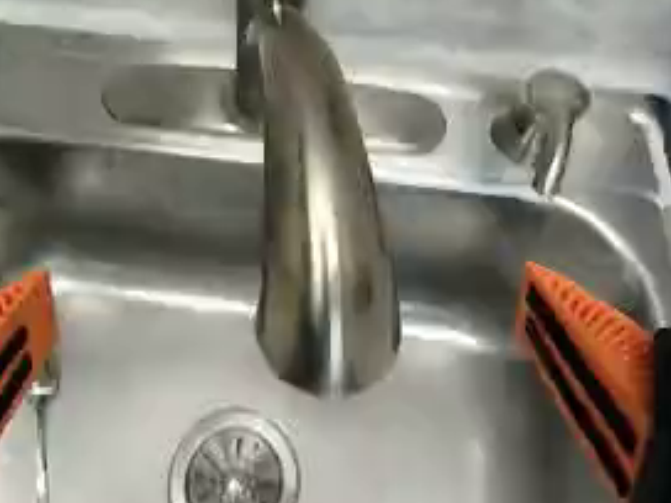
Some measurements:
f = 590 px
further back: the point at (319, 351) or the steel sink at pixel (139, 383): The steel sink at pixel (139, 383)
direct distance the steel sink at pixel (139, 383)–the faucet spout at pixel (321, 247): 43 cm
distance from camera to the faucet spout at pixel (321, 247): 20 cm
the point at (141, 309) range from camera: 58 cm
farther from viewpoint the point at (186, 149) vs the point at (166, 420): The point at (166, 420)
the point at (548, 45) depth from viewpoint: 47 cm
